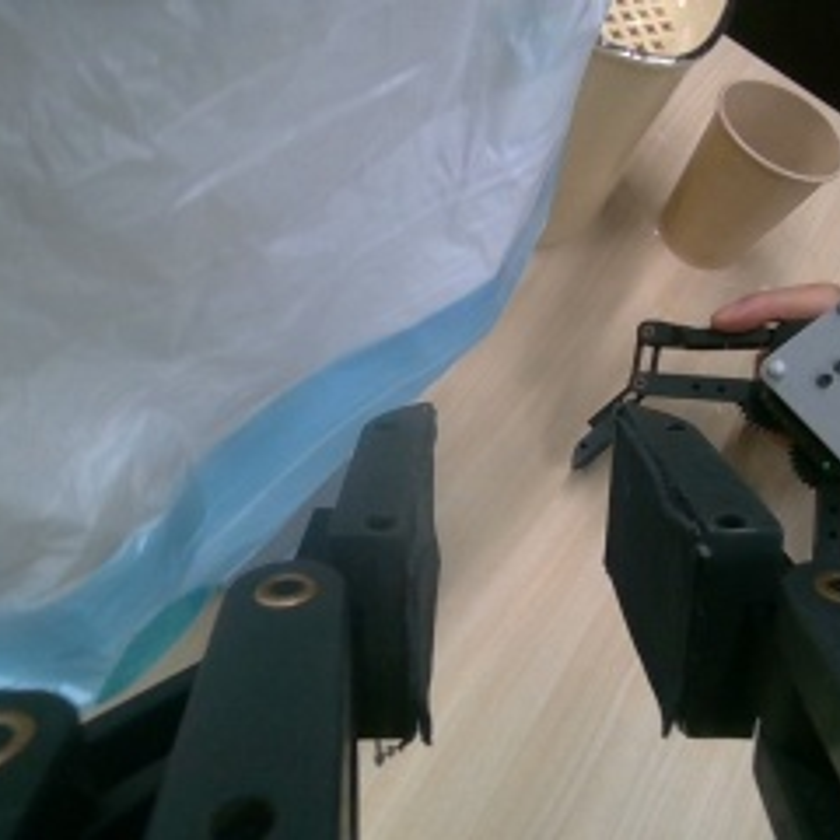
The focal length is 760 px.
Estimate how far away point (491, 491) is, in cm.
33.5
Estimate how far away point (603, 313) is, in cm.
40.3
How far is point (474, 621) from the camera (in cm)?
30.5
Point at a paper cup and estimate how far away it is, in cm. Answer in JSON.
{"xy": [736, 201], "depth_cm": 39.3}
